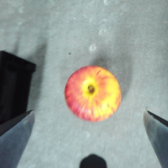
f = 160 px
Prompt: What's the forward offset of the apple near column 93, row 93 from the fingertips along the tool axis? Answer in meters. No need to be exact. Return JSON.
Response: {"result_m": 0.05}

